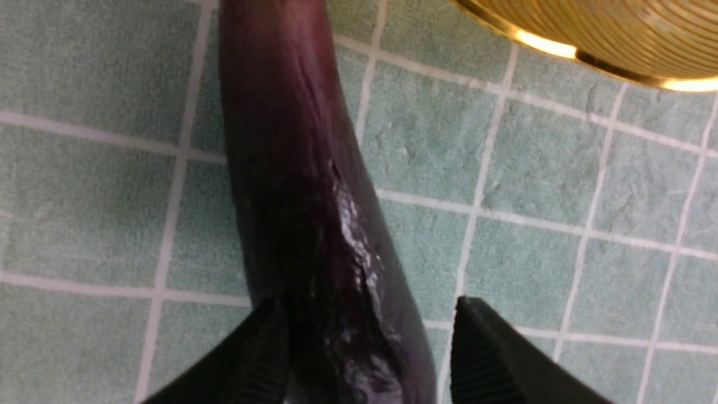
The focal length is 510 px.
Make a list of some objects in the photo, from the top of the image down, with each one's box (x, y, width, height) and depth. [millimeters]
dark purple eggplant: [147, 0, 289, 404]; 110 mm
gold metal lid: [454, 0, 264, 92]; 151 mm

